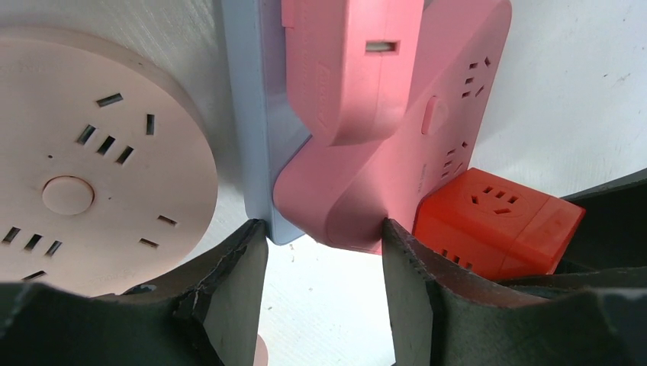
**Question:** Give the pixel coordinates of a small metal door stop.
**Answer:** This photo doesn't show any small metal door stop.

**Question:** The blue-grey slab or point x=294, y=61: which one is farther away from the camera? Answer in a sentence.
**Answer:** The blue-grey slab is further away.

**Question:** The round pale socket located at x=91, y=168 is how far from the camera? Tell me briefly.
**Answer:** About 11.4 cm from the camera.

